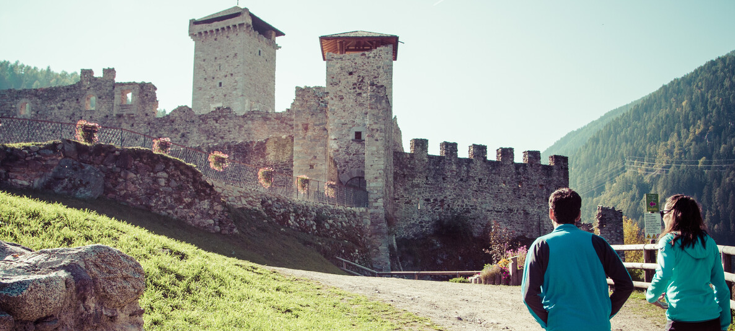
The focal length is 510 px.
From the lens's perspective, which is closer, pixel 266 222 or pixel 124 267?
pixel 124 267

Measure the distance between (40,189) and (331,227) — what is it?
1042cm

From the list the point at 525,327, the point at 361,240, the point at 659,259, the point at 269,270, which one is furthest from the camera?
the point at 361,240

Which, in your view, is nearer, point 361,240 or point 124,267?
point 124,267

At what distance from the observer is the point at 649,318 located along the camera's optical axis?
7.94 meters

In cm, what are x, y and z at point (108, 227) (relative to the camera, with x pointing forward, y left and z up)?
(925, 472, -113)

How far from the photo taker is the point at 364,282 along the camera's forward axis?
11.6 metres

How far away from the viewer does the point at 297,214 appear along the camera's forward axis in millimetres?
18813

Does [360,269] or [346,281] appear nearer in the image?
[346,281]

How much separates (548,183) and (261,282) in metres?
25.9

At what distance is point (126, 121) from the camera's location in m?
32.7

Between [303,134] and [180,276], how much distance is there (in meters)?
16.5

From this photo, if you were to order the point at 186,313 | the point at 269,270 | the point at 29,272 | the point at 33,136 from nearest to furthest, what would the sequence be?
1. the point at 29,272
2. the point at 186,313
3. the point at 269,270
4. the point at 33,136

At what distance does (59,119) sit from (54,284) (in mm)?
37084

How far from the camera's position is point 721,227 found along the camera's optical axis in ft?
201

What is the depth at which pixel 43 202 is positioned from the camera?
10401mm

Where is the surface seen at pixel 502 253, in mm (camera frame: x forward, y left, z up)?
(23882, -6346, -4123)

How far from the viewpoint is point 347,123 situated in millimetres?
24173

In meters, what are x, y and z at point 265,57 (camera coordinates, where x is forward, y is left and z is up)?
(38.52, 7.66, 8.05)

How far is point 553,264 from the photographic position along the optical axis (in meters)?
3.30

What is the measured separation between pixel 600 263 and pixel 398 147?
27352 millimetres

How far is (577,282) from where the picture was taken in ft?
10.5

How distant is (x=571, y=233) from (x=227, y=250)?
10.8m
